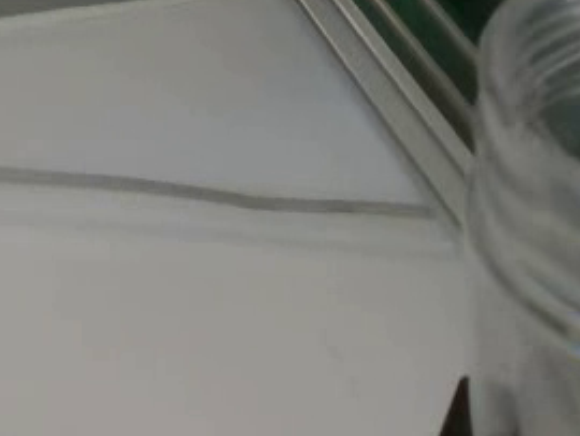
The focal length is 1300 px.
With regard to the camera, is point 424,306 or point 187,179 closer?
point 424,306

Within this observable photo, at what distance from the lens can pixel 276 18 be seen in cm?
87.4

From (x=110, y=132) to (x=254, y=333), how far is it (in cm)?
18.1

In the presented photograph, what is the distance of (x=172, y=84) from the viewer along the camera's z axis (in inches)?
32.01

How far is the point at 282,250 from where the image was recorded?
27.86 inches

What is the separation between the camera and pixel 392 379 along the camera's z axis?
640 mm

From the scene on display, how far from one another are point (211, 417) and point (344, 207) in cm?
16.4

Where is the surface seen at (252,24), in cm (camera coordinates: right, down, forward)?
(-2.5, -12.8, 86.7)

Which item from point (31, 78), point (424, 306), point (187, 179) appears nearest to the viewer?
point (424, 306)

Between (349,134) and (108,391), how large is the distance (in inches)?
9.23

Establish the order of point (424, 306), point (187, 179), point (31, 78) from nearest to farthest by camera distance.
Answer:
point (424, 306)
point (187, 179)
point (31, 78)

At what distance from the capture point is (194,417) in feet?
2.033

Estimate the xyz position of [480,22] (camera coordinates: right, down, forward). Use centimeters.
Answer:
(11.2, -11.6, 76.2)

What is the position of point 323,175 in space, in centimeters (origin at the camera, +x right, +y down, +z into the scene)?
(1.9, -2.5, 75.4)

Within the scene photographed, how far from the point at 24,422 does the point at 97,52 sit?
29.4 cm

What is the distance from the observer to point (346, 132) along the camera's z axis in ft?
2.570

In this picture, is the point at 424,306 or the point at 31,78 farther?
the point at 31,78

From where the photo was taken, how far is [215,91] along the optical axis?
811 millimetres

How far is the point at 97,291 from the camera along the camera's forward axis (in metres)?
0.680

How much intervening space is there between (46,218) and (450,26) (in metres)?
0.247

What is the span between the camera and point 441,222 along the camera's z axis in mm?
718

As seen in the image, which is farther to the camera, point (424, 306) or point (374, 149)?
point (374, 149)

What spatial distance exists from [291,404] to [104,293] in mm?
120
